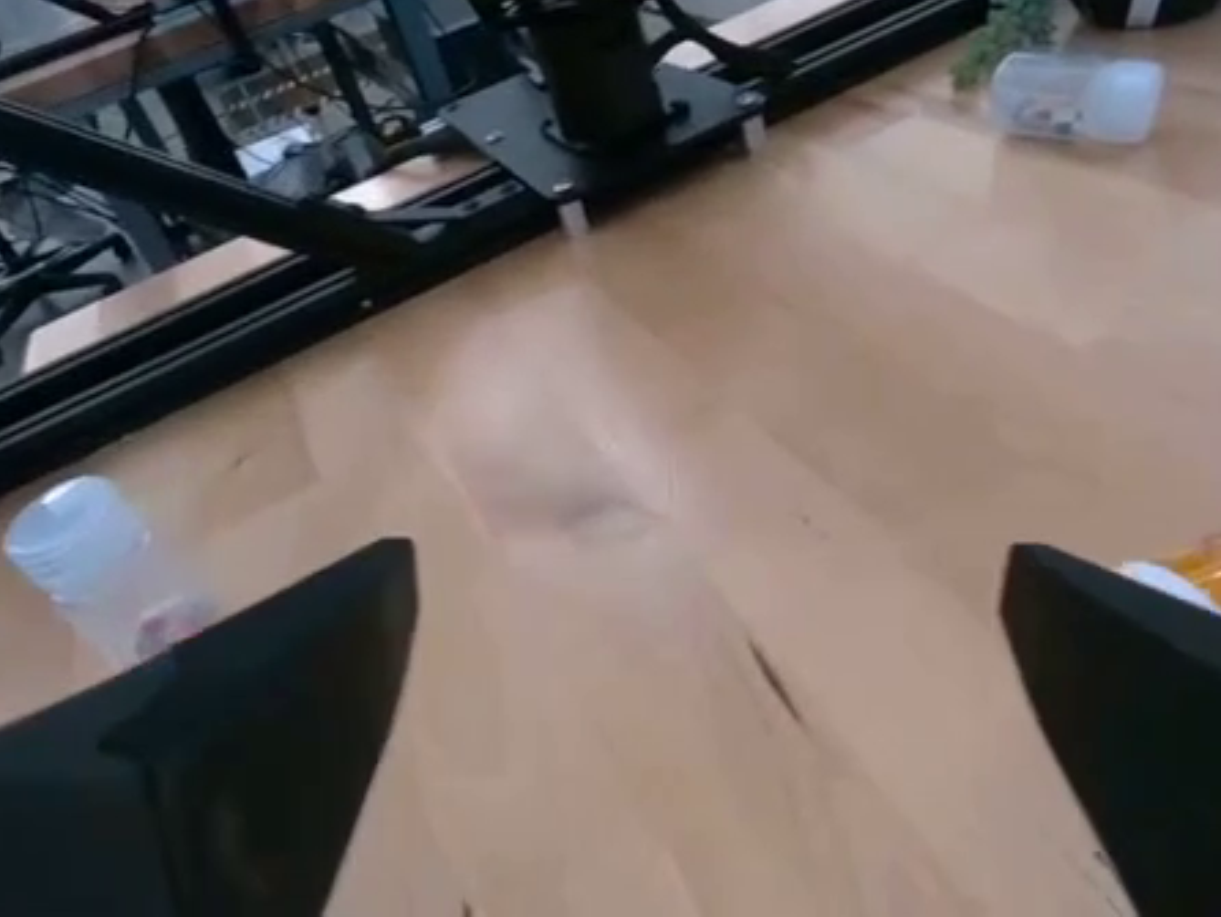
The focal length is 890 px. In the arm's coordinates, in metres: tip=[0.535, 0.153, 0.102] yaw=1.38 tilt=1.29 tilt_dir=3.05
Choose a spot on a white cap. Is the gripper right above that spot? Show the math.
White cap: pixel (78, 532)
Where the gripper would land: below the picture
Error right in the picture ≈ -0.198 m
Error up in the picture ≈ 0.107 m
Picture right, in the arm's axes = (cos(yaw), sin(yaw)) = (cos(1.38), sin(1.38)) = (0.190, 0.982)
Picture up, in the arm's axes = (-sin(yaw), cos(yaw)) = (-0.982, 0.190)
Move = error right × picture right + error up × picture up = -0.198 × (0.190, 0.982) + 0.107 × (-0.982, 0.190) = (-0.143, -0.174) m
Goal = tip + move = (0.535, 0.153) + (-0.143, -0.174) = (0.392, -0.021) m
Distance to move = √((-0.143)² + (-0.174)²) = 0.225 m
Lined up (within 0.02 m)? 0.225 ≥ 0.02, so no
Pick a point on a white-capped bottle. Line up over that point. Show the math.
White-capped bottle: pixel (132, 598)
Where the gripper would land: below the picture
Error right in the picture ≈ -0.200 m
Error up in the picture ≈ 0.106 m
Picture right, in the arm's axes = (cos(yaw), sin(yaw)) = (cos(1.38), sin(1.38)) = (0.190, 0.982)
Picture up, in the arm's axes = (-sin(yaw), cos(yaw)) = (-0.982, 0.190)
Move = error right × picture right + error up × picture up = -0.200 × (0.190, 0.982) + 0.106 × (-0.982, 0.190) = (-0.142, -0.176) m
Goal = tip + move = (0.535, 0.153) + (-0.142, -0.176) = (0.393, -0.023) m
Distance to move = √((-0.142)² + (-0.176)²) = 0.226 m
Already lined up (within 0.02 m)? 0.226 ≥ 0.02, so no
